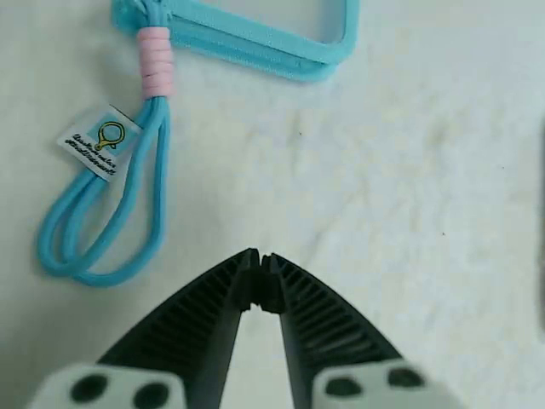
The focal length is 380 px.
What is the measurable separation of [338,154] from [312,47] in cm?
5.7

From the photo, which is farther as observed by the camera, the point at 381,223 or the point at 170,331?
the point at 381,223

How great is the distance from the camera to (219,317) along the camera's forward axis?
3.97 inches

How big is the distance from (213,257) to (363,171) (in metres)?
0.092

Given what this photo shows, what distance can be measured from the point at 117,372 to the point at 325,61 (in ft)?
0.586

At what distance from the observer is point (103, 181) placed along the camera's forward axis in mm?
172

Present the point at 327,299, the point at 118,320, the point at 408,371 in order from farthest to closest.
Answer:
1. the point at 118,320
2. the point at 327,299
3. the point at 408,371

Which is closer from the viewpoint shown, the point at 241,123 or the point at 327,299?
the point at 327,299

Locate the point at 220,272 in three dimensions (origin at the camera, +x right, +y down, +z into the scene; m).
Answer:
(-0.019, 0.022, 0.123)

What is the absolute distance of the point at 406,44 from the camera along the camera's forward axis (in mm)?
239

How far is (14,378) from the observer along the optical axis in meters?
0.149

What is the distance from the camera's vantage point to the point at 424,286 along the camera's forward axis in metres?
0.199

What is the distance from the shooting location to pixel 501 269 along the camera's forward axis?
213 mm

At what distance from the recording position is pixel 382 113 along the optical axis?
0.221 m

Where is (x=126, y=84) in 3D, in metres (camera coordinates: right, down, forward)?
(-0.076, -0.059, 0.190)

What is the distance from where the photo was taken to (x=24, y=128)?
0.570 feet

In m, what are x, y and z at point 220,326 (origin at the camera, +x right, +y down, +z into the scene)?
(-0.015, 0.031, 0.098)

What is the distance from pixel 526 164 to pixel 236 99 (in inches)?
7.10

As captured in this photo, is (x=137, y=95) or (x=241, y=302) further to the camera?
(x=137, y=95)

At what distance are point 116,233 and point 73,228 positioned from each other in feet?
0.057

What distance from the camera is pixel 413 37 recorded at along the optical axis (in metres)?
0.242

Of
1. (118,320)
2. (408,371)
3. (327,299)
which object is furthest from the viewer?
(118,320)

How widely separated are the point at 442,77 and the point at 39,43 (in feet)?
0.732
